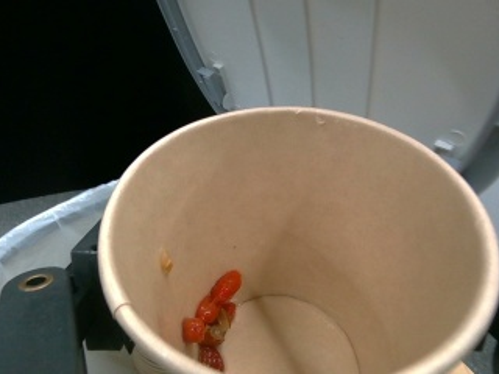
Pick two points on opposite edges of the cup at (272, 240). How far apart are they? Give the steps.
Real span: about 8.0 cm
Edge pixels: (99, 240), (496, 240)
Span in the image = 496 - 99 = 397 px
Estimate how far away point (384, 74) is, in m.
0.15
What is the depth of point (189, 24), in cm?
23.3
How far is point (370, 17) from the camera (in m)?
0.14
